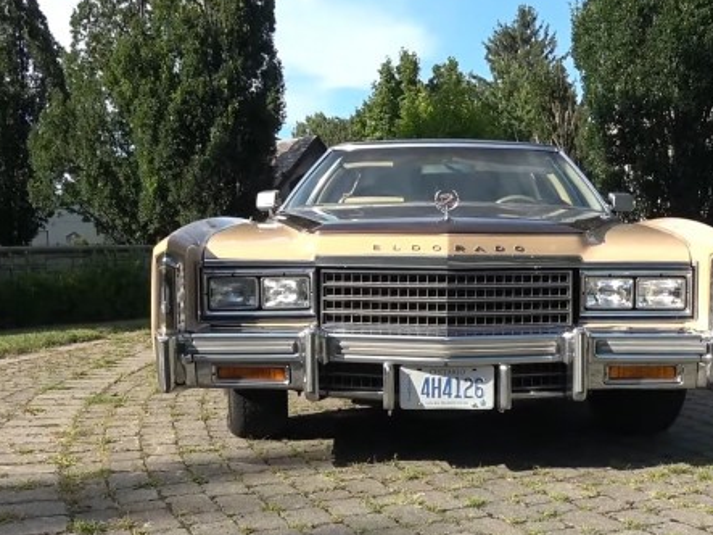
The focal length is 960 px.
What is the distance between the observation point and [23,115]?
2281 centimetres

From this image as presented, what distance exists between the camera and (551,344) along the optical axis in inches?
172

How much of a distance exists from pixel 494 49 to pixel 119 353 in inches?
2224

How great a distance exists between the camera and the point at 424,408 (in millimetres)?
4349

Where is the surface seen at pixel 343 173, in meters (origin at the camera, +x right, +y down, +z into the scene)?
(-0.08, -0.59, 6.07)

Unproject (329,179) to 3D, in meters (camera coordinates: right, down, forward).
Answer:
(-0.16, -0.54, 5.99)

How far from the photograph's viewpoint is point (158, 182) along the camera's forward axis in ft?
58.1

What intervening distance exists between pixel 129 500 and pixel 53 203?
1675 cm

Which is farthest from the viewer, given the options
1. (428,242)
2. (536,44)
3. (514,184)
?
(536,44)

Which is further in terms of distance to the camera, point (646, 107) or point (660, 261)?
point (646, 107)

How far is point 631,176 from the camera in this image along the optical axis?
1807cm

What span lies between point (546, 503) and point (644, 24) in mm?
15465

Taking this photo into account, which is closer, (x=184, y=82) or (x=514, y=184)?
(x=514, y=184)

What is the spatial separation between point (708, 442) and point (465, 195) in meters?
2.00

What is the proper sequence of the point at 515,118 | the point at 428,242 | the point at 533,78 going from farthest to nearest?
the point at 515,118 > the point at 533,78 > the point at 428,242

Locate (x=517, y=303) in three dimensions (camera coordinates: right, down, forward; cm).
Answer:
(75, 17, 444)

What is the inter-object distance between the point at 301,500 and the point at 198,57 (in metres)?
14.2

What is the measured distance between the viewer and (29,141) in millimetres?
20285

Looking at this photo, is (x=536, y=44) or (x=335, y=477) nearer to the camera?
(x=335, y=477)

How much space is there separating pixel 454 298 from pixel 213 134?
1340 centimetres

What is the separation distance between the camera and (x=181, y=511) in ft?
13.5

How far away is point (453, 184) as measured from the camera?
5.81 metres

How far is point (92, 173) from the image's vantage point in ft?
61.7
